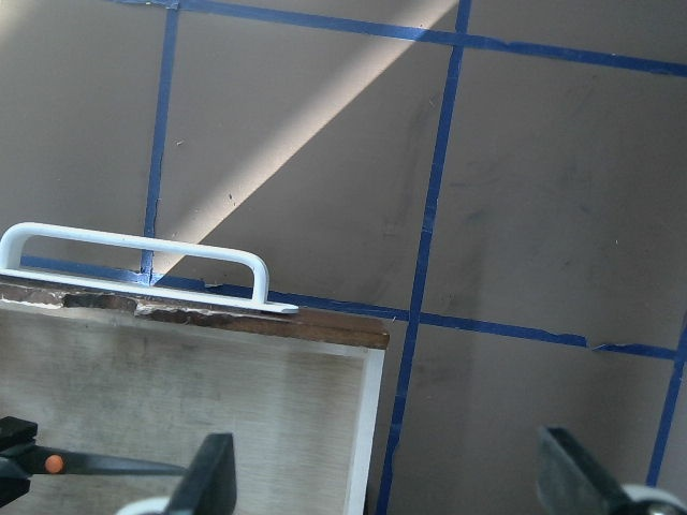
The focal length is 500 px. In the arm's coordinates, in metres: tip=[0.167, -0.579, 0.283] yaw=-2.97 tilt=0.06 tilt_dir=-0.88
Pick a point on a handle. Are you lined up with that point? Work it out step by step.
Handle: pixel (15, 236)
Where the gripper would land: (375, 346)
Offset right in the picture ≈ -0.215 m
Offset up in the picture ≈ 0.070 m
Picture right, in the arm's axes = (cos(yaw), sin(yaw)) = (cos(-2.97), sin(-2.97)) = (-0.985, -0.171)
Picture up, in the arm's axes = (-sin(yaw), cos(yaw)) = (0.171, -0.985)
Move = offset right * picture right + offset up * picture up = -0.215 * (-0.985, -0.171) + 0.070 * (0.171, -0.985) = (0.224, -0.032) m
Goal = tip + move = (0.167, -0.579) + (0.224, -0.032) = (0.391, -0.611) m
Distance to move = sqrt(0.224^2 + (-0.032)^2) = 0.226 m
Lined up (within 0.02 m)? 0.226 >= 0.02, so no
